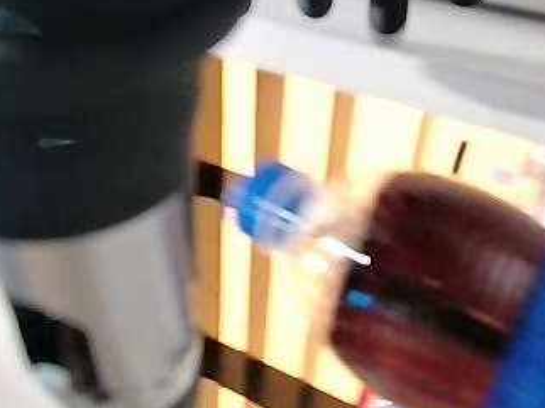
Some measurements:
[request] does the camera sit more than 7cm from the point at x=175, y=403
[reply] yes
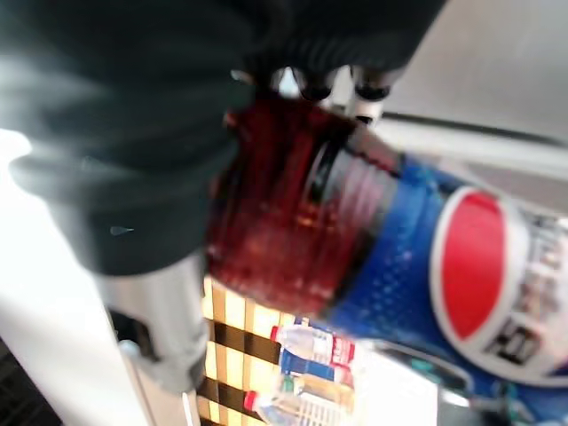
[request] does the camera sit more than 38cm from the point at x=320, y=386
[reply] yes
